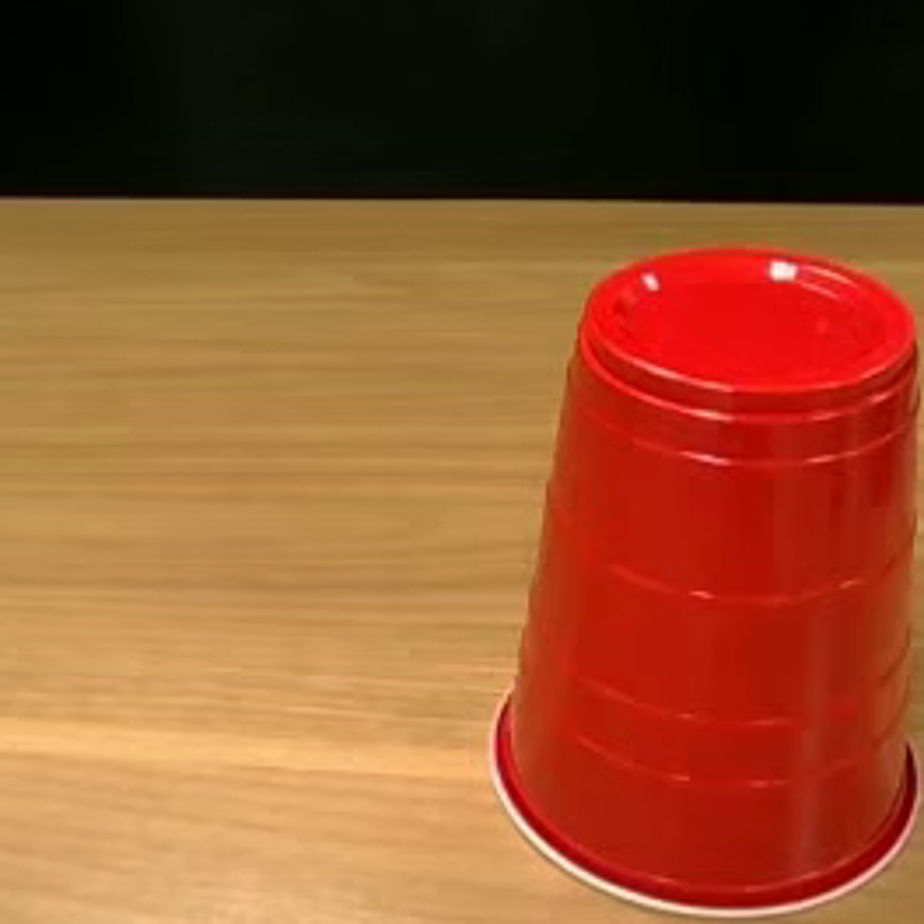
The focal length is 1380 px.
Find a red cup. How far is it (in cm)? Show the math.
Location: (698, 736)
Edge pixels: (705, 253), (705, 911)
Apparent size = 911 - 253 = 658 px
Real size ≈ 13.3 cm
Depth = focal length · real size / apparent size = 1380 · 13.3 / 658 = 27.9 cm
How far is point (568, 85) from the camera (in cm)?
62.8
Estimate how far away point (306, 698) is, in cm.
34.1
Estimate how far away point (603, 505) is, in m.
0.254
